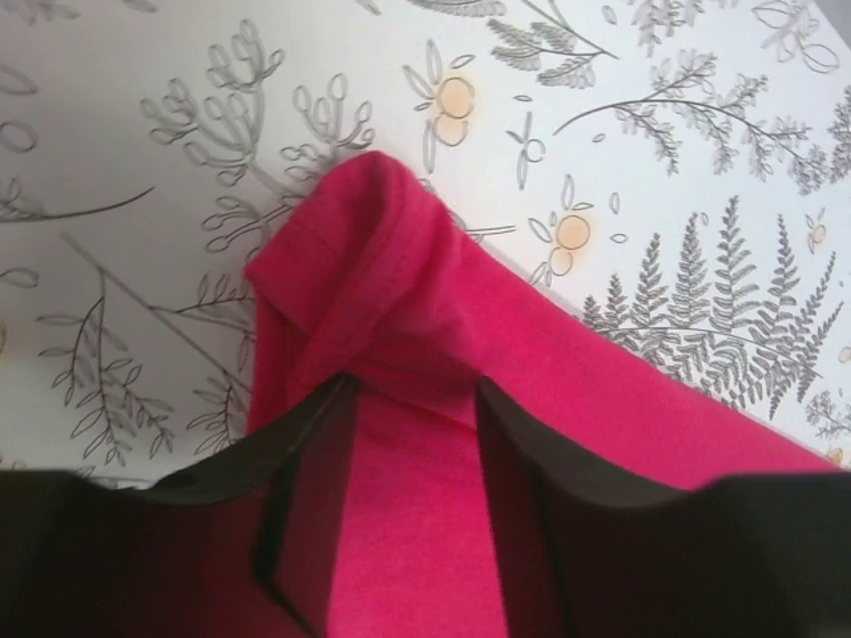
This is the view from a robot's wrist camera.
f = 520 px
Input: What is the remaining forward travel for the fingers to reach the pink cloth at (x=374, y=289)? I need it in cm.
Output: about 1.1 cm
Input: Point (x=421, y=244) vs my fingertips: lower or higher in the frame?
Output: higher
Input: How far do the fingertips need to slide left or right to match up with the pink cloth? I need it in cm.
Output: 0.9 cm left
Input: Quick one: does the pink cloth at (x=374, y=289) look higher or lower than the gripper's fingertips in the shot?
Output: higher
